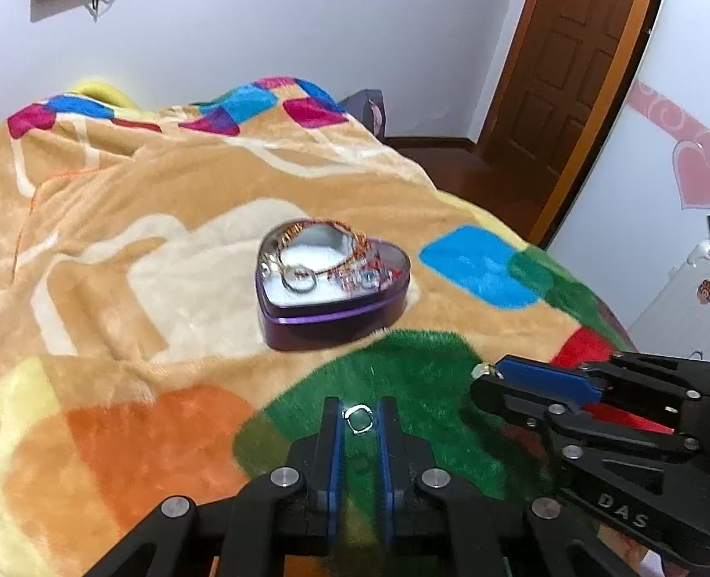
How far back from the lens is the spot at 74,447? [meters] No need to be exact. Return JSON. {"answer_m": 0.11}
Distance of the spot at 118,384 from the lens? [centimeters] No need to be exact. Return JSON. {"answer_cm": 15}
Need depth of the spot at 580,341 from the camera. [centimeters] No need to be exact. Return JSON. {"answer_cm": 23}
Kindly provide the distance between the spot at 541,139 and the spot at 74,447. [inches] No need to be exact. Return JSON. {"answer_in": 82}
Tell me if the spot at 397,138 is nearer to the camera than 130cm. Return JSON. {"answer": false}
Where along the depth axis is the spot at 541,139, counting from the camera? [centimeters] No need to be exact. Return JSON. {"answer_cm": 162}
